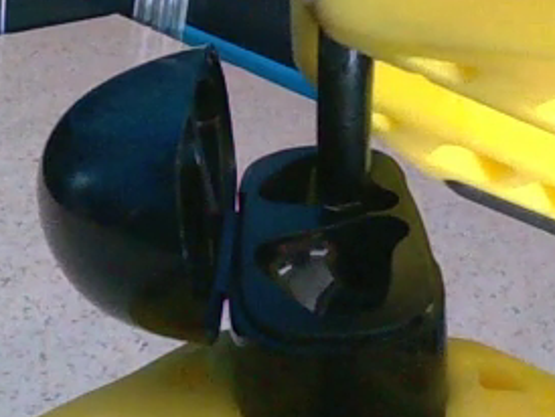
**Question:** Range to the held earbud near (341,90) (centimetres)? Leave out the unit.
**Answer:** 8.0

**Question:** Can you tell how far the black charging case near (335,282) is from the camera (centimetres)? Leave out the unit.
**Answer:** 8.2

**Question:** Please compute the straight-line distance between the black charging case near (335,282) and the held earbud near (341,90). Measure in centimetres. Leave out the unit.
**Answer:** 2.0

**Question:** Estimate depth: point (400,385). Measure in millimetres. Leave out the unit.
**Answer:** 68

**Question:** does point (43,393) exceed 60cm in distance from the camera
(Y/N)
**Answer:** N

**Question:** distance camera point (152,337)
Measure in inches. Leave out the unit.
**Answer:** 15.0

